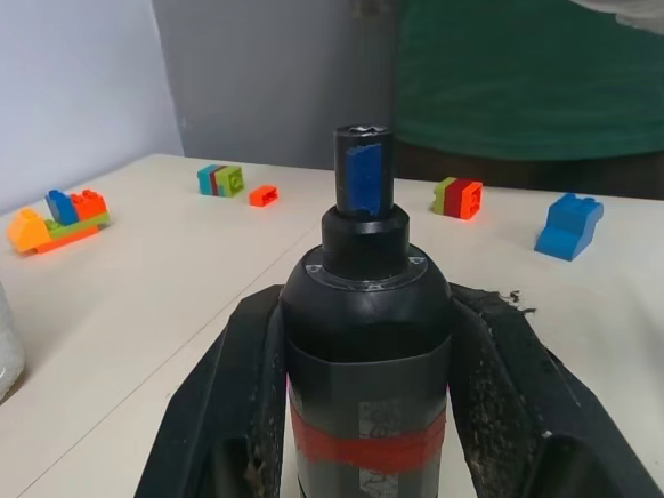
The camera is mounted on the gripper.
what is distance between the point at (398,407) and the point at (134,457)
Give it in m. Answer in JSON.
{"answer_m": 0.205}
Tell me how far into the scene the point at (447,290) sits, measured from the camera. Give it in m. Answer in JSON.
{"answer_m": 0.084}
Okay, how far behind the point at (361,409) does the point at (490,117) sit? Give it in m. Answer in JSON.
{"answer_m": 0.437}
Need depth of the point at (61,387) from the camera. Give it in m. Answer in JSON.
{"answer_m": 0.277}
